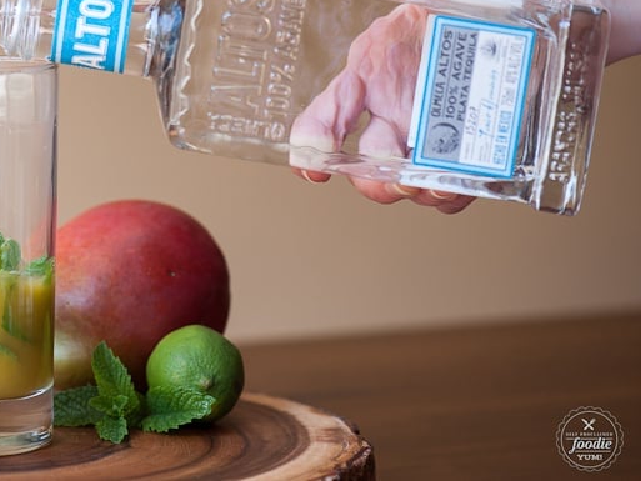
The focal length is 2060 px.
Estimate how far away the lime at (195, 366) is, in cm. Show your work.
Opposite edges: (151, 353), (242, 393)
Actual span ≈ 4.4 cm
Span in pixels = sqrt((242 - 151)^2 + (393 - 353)^2) = 99 px
Depth = focal length * actual span / span in pixels = 2060 * 4.4 / 99 = 91.6 cm
